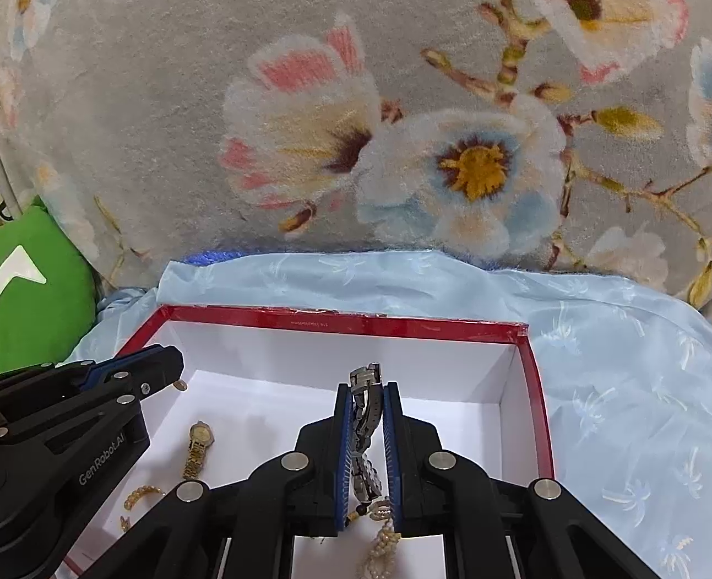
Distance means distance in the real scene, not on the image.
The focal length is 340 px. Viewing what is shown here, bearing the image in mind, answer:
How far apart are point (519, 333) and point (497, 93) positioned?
0.646 ft

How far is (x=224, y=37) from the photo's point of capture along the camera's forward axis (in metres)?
0.229

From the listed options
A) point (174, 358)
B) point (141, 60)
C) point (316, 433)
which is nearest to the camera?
point (316, 433)

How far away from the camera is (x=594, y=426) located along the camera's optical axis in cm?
21.8

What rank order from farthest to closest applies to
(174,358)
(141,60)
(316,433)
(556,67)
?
(141,60), (556,67), (174,358), (316,433)

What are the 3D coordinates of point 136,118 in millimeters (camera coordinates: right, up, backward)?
(-248, 197, -292)

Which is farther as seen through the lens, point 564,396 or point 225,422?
point 225,422

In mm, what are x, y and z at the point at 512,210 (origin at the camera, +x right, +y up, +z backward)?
(159, 83, -316)

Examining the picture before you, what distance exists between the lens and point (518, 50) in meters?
0.203

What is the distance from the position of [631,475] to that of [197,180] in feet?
1.697

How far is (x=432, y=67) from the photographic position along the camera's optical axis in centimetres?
23.5

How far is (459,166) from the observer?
294 millimetres

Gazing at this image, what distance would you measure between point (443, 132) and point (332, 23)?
13.8 centimetres

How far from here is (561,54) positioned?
0.194 meters

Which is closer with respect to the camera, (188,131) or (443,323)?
(443,323)

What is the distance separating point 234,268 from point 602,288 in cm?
43.9

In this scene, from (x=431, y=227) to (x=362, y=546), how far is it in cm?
30.0

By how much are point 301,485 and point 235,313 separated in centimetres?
23.1

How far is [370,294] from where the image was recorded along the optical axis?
13.66 inches

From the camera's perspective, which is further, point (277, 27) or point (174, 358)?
point (277, 27)

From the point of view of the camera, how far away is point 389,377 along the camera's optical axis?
0.273 m

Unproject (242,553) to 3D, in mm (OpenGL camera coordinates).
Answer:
(-20, -44, -43)

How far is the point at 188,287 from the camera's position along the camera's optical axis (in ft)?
1.329
